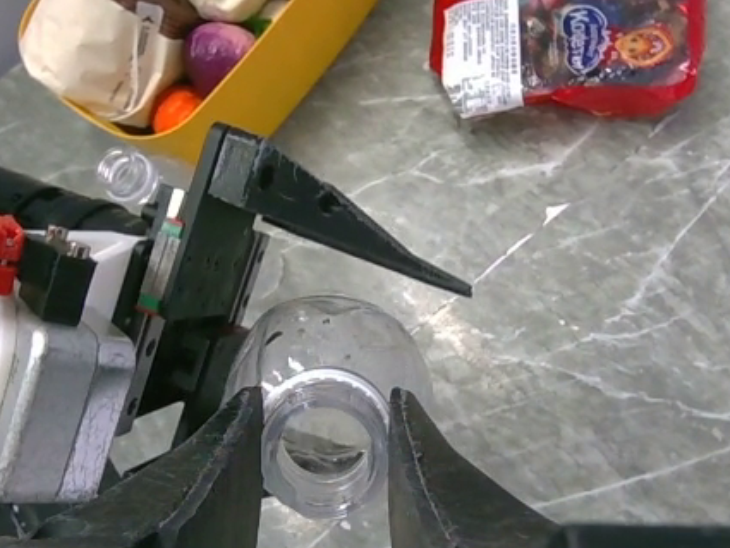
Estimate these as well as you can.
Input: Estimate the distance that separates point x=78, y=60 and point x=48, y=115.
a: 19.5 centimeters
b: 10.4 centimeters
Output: a
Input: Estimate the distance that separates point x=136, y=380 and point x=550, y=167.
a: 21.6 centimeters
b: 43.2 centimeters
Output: b
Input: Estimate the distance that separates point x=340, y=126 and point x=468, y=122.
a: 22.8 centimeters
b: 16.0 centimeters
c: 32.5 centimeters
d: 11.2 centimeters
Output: d
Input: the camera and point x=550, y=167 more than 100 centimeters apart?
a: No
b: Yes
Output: a
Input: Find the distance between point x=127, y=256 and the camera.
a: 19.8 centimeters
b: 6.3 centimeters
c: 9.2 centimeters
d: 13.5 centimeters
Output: a
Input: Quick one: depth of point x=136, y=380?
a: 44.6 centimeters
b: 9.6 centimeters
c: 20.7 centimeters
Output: c
